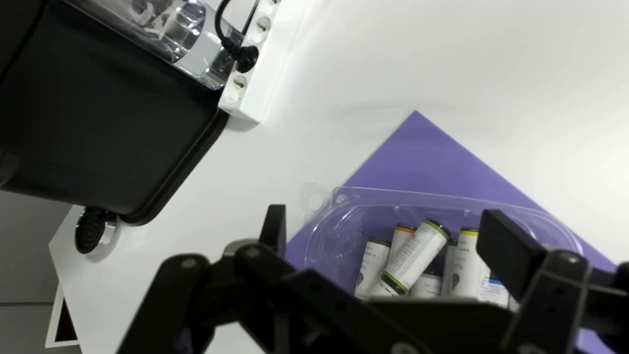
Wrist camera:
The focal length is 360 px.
1. Tell me the distance from the viewpoint to the big black box at [108, 113].
Its depth is about 17.0 inches.
2. Depth estimate for pixel [613, 119], please.
Approximately 10.7 inches.
3. From the camera, how far is pixel [613, 285]?
I'd say 4.4 inches.
4. Tell me how far it is between pixel [357, 43] and the big black box at [108, 113].
Just about 12.1 inches.
5. How much distance lies between the long white power strip at [270, 64] and pixel [44, 327], point to point?
It comes to 44.3 inches.
